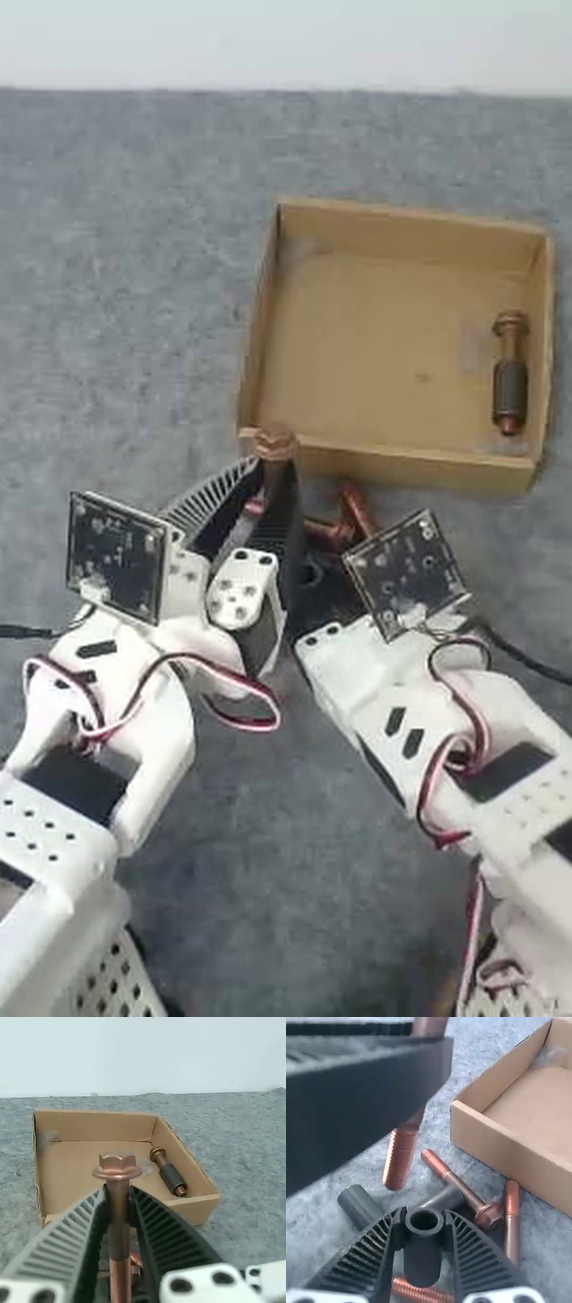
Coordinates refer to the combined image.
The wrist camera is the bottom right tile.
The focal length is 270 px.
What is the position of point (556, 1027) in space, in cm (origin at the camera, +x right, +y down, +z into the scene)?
(11.2, -11.7, 23.5)

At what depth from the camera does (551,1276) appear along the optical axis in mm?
148

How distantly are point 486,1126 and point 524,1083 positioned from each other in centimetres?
10.1

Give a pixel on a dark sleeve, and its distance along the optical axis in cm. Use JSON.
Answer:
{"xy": [422, 1245], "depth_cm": 11.6}

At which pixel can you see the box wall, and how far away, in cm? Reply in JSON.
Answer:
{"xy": [525, 1166], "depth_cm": 16.7}

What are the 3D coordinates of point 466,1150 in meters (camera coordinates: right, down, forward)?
(0.027, -0.007, 0.195)

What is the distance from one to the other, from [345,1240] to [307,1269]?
1.01 inches

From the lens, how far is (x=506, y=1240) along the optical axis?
0.155 metres

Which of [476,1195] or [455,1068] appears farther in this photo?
[455,1068]

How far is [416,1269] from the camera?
0.124 meters

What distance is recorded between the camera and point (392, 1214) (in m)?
0.122

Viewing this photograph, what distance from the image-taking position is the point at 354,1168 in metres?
0.197

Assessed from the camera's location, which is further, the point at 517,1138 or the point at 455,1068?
the point at 455,1068

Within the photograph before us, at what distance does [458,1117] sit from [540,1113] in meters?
0.082

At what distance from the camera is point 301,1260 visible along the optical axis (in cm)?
16.2

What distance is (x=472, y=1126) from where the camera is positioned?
174 millimetres

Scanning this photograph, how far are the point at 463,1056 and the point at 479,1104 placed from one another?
0.079 metres

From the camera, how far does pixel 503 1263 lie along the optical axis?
8.9 centimetres
